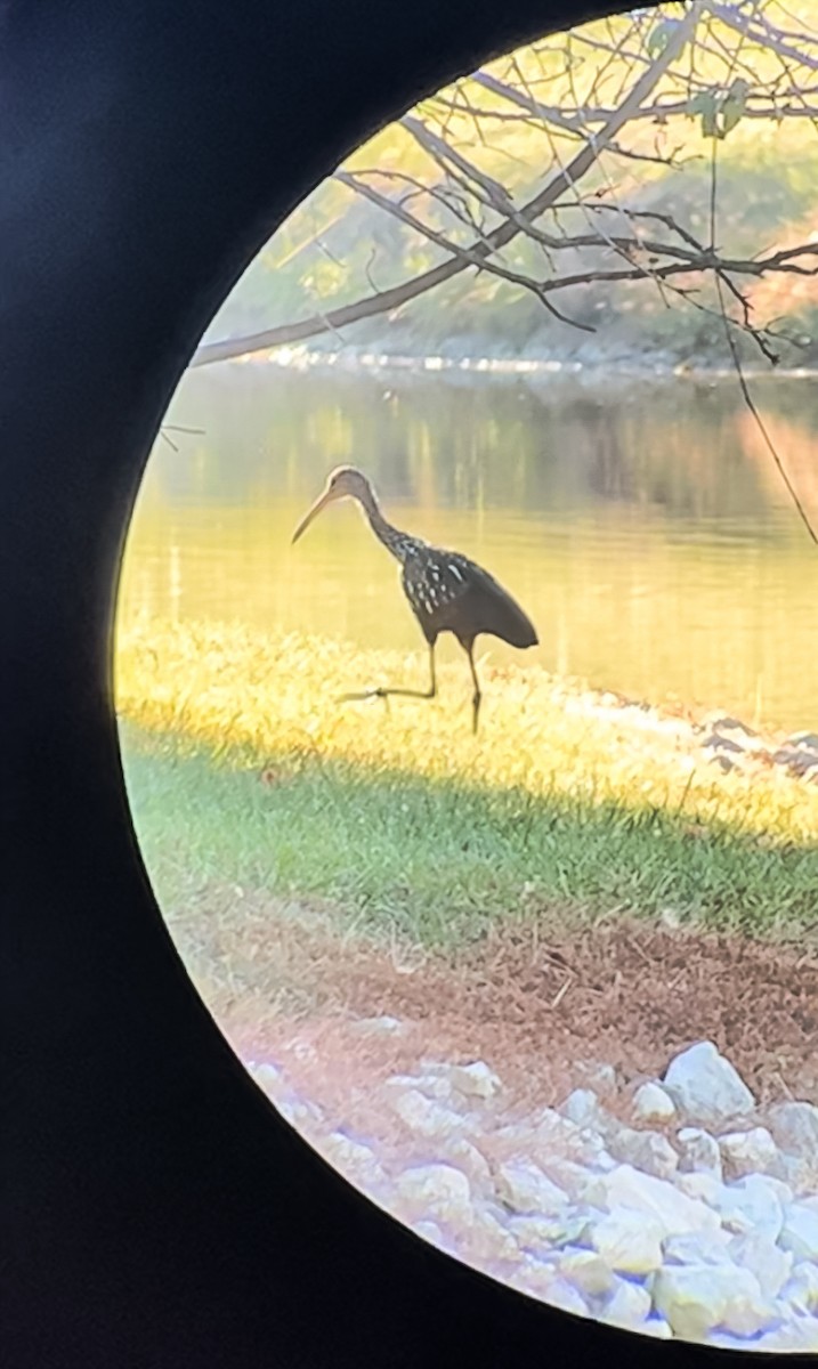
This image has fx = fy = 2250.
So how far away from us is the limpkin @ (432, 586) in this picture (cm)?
400.5

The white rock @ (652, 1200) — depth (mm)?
3968

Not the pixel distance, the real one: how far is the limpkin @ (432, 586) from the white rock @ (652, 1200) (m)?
1.154

